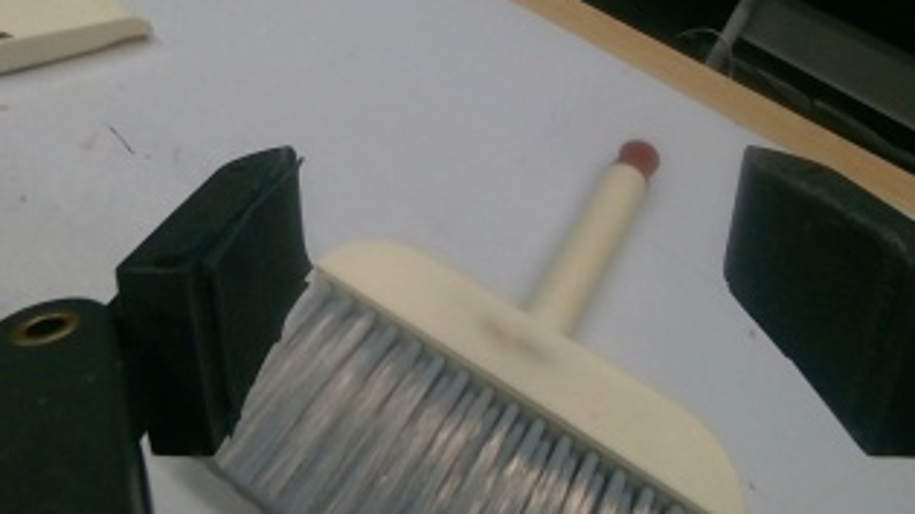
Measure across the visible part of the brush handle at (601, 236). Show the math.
True span ≈ 2.2 cm
Opposite edges: (576, 223), (620, 246)
Apparent span = √((620 − 576)² + (246 − 223)²) = 50 px
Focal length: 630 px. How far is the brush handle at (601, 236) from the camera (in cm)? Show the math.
Depth = focal length × true span ÷ apparent span = 630 × 2.2 ÷ 50 = 27.7 cm
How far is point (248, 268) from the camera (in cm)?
7.7
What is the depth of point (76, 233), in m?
0.237
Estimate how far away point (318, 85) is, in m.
0.341
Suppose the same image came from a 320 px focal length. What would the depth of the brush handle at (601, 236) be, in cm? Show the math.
Depth = focal length × true span ÷ apparent span = 320 × 2.2 ÷ 50 = 14.1 cm
